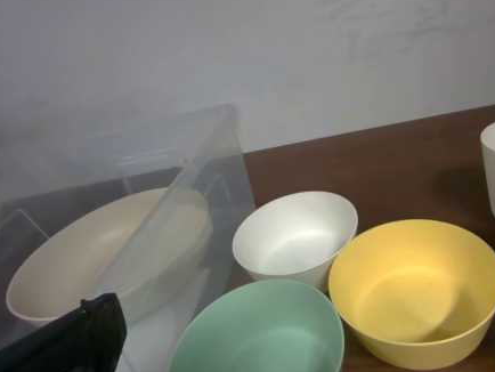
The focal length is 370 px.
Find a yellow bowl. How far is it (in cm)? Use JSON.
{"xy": [416, 274], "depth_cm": 31.7}
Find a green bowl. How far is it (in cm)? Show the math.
Location: (262, 339)
Endpoints: (185, 332), (342, 332)
Span in pixels = 342 - 185 = 157 px
Physical span ~ 11.4 cm
Depth = focal length * physical span / span in pixels = 370 * 11.4 / 157 = 26.9 cm
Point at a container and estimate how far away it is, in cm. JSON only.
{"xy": [22, 185], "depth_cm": 43.6}
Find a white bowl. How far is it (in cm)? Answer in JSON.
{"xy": [290, 237], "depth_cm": 40.2}
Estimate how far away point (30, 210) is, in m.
0.441
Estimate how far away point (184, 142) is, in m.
0.436
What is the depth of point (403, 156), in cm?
50.8
